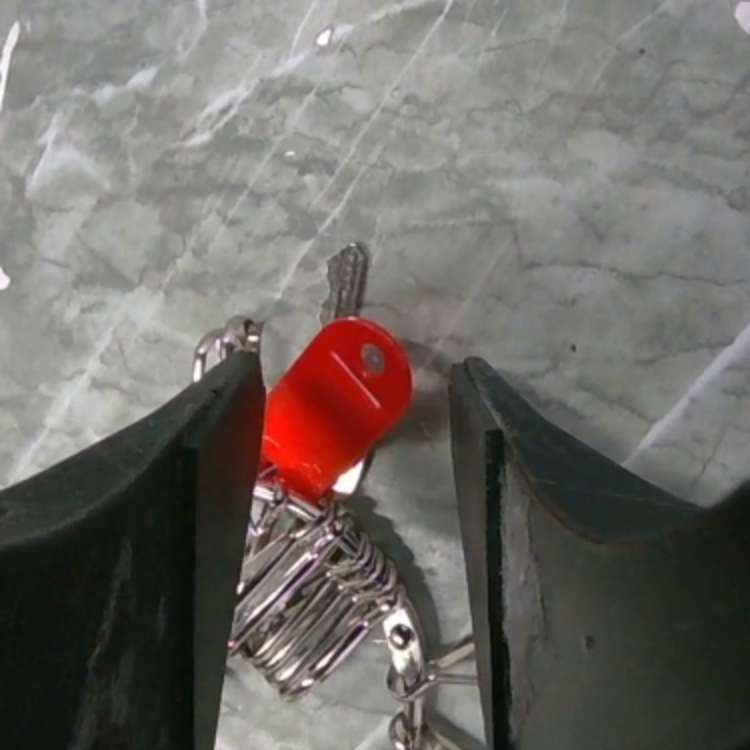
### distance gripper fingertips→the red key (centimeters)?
0.7

